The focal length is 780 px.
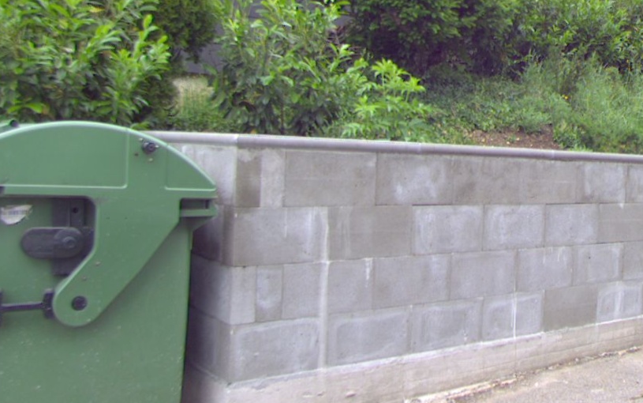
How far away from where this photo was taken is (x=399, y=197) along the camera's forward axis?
4.00 m

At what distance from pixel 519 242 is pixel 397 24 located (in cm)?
269

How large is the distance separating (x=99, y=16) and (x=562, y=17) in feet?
21.7

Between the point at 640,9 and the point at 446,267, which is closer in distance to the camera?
the point at 446,267

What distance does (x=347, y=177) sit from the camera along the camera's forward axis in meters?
3.82

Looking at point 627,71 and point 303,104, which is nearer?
point 303,104

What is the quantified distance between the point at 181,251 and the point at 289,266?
515 millimetres

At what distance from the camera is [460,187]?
4161mm

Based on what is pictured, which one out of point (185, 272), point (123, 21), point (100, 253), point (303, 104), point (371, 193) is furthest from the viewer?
point (303, 104)

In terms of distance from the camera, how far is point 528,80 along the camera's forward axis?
7.52m

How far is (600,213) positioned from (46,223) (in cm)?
320

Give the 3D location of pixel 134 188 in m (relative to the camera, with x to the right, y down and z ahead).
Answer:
(-0.70, -0.05, 3.22)

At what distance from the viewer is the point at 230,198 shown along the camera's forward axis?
3.61 m

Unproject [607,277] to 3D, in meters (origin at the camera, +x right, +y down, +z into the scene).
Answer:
(1.84, 0.48, 4.84)

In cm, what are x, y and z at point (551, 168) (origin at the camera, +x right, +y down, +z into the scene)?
(137, -19, 453)

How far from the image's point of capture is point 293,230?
3708mm

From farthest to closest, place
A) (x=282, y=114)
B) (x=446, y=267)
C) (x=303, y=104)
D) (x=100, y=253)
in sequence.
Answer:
(x=282, y=114) > (x=303, y=104) > (x=446, y=267) > (x=100, y=253)

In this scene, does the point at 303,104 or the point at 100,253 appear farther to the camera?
the point at 303,104

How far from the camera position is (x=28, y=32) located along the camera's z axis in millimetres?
4909

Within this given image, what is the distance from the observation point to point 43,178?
10.1 feet

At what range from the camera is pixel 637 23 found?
1033cm

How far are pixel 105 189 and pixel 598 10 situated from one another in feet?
27.1

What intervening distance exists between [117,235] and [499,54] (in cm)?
722
